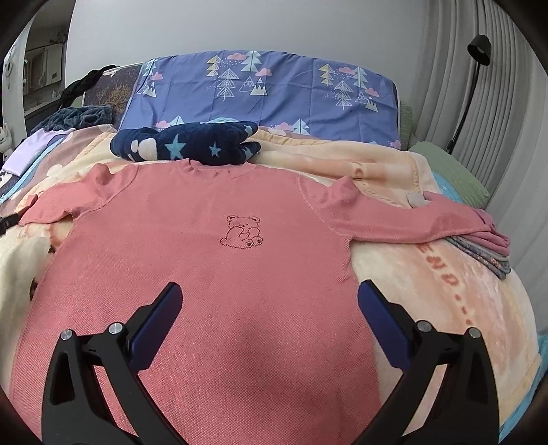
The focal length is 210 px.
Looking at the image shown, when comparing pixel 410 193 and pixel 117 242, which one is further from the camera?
pixel 410 193

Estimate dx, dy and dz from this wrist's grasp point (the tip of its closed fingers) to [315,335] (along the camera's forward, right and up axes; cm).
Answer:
(1.6, 3.4, -5.8)

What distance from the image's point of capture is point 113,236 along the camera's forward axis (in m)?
0.205

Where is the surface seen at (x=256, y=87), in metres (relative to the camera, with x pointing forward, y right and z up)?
(0.862, -0.075, 0.641)

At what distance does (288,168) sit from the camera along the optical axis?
49.8cm

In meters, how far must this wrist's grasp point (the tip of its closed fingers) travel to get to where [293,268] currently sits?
0.075

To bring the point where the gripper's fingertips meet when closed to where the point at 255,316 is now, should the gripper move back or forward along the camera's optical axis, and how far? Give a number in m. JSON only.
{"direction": "forward", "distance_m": 0.028}

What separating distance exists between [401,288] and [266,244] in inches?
6.23

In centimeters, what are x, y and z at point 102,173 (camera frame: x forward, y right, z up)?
(28.0, -31.5, 8.5)

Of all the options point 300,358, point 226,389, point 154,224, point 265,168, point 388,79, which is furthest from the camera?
point 388,79

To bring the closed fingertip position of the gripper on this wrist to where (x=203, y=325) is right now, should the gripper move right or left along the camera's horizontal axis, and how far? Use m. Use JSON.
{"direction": "left", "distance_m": 0.057}

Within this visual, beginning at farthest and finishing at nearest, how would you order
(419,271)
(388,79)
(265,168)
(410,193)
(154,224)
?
(388,79), (410,193), (265,168), (154,224), (419,271)

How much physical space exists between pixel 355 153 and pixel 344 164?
0.083 metres

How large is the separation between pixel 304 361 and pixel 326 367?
0.018 meters

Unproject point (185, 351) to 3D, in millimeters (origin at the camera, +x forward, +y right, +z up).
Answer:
(125, -67, -103)

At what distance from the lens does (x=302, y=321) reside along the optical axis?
6.13 inches

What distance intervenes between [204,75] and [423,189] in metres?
1.089

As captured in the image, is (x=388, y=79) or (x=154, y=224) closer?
(x=154, y=224)

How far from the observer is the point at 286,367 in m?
0.123

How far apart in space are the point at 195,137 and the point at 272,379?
1.281 feet

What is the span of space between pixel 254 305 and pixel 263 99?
963 millimetres

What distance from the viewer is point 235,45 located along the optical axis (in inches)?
32.54

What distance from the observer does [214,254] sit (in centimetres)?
21.0

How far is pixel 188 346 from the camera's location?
12.9 cm

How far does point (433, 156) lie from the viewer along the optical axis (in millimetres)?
767

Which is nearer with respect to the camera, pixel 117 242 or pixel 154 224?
pixel 117 242

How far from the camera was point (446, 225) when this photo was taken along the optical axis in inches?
9.73
